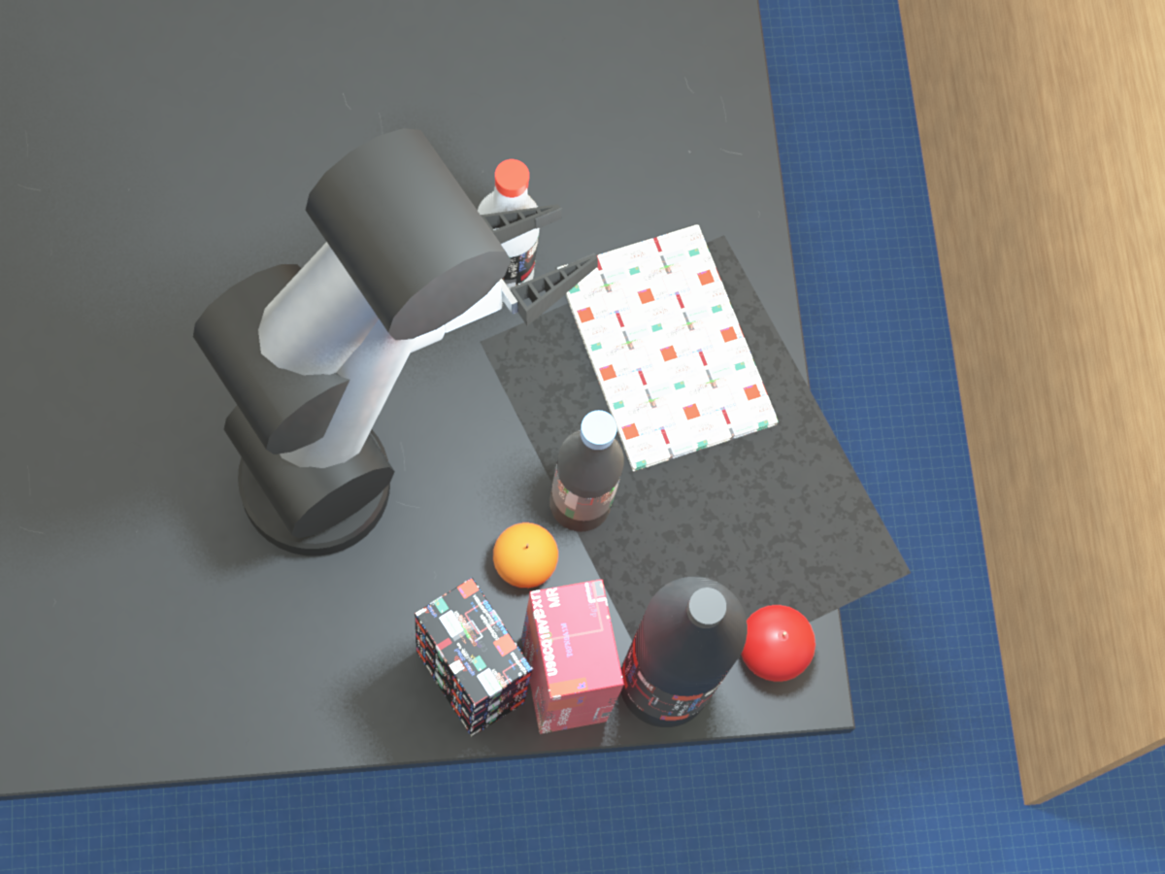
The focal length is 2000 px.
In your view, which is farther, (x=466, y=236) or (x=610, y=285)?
(x=610, y=285)

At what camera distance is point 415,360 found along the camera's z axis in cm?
198.1

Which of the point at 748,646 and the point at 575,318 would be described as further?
the point at 575,318

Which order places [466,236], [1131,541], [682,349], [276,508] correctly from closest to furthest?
1. [466,236]
2. [276,508]
3. [682,349]
4. [1131,541]

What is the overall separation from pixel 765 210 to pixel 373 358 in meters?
0.60

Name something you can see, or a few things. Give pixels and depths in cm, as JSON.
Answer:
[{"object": "bottle", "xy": [682, 651], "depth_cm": 164.4}]

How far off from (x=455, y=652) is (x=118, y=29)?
0.79m

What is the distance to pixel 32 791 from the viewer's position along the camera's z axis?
1825mm

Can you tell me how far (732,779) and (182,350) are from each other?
0.98 metres

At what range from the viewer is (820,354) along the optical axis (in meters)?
2.74

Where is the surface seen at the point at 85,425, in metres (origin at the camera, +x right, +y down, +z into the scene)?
(-0.481, -0.011, 1.936)

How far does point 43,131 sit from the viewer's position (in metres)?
2.03

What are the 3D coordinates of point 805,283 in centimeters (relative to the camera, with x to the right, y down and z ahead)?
(31.0, -21.4, 277.6)

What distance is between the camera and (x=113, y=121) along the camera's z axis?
203.9cm

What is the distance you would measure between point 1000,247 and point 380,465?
1049mm

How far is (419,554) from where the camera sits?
1920 millimetres

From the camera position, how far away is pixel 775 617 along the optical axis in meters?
1.86

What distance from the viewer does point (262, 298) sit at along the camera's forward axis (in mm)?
1643
